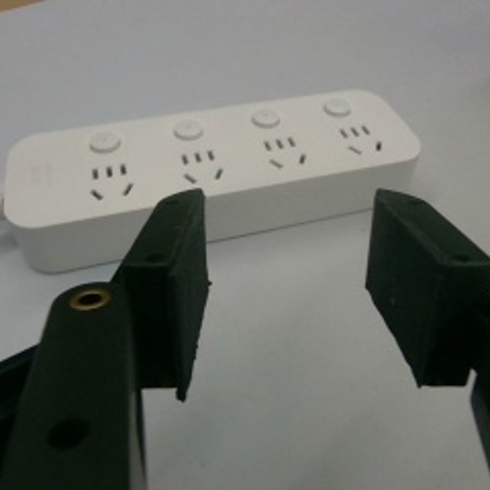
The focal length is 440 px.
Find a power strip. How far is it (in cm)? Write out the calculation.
Location: (286, 160)
Edges: (4, 211), (408, 130)
Span in pixels = √((408 - 4)² + (211 - 130)²) = 412 px
Real span ≈ 20.0 cm
Distance from the camera = focal length · real span / span in pixels = 440 · 20.0 / 412 = 21.4 cm
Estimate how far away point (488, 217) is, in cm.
23.8
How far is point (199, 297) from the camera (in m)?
0.097
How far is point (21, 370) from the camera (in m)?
0.074
